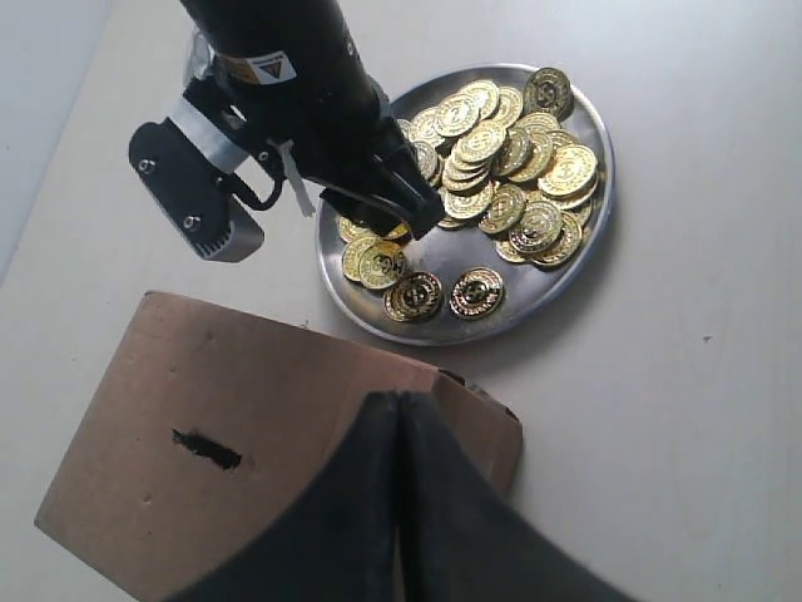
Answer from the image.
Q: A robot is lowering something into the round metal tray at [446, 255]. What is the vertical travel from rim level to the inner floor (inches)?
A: 0.6
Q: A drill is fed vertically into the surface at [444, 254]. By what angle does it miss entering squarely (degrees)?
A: 2
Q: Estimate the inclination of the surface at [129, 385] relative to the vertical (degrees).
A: 90
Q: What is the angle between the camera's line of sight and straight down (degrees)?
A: 34
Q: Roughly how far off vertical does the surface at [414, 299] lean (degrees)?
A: 83
